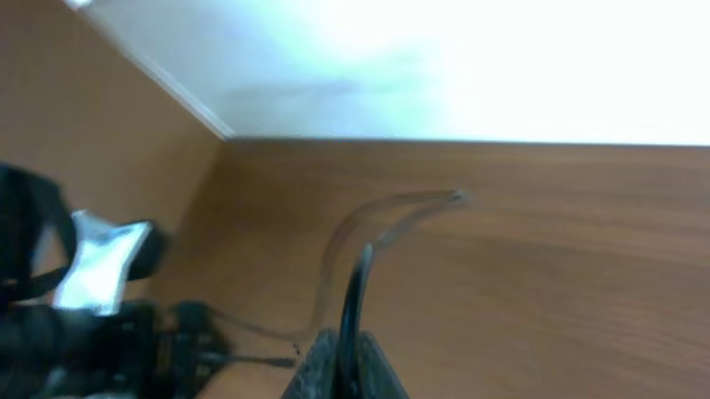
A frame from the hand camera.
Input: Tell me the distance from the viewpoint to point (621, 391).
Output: Approx. 16.8 inches.
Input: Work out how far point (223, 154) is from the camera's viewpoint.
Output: Approx. 37.4 inches.
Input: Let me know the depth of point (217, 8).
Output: Approx. 23.8 inches.
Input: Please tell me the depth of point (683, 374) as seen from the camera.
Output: Approx. 16.2 inches.
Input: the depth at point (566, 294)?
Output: Approx. 19.4 inches.
